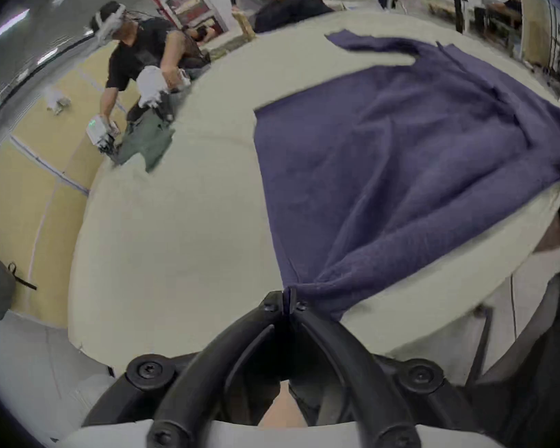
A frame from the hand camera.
(1) The spot at pixel (192, 123) and the spot at pixel (396, 183): which of them is farther from the lens?
Solution: the spot at pixel (192, 123)
(2) What depth would a depth sensor at the camera report for the spot at pixel (283, 195)?
Solution: 22.0 cm
(3) distance camera the spot at pixel (324, 116)
Solution: 23.6 cm
(4) What's the distance to the spot at pixel (164, 187) from the camera position?
Solution: 36.1 cm
(5) Please tell me the depth of the spot at pixel (405, 121) as seen from the camera.
Solution: 19.0 cm
